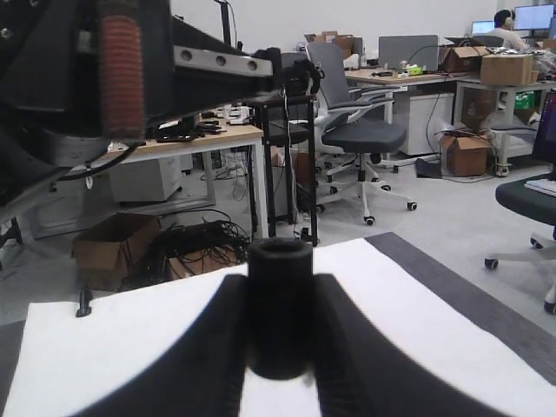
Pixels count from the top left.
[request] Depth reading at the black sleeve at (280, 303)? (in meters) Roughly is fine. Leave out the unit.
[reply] 0.1
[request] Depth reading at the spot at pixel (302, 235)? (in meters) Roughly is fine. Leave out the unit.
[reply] 2.5
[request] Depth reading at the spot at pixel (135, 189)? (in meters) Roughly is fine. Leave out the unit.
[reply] 3.2
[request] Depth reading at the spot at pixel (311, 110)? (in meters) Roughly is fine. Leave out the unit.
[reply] 2.2
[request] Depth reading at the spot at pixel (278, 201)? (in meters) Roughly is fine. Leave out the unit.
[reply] 2.8
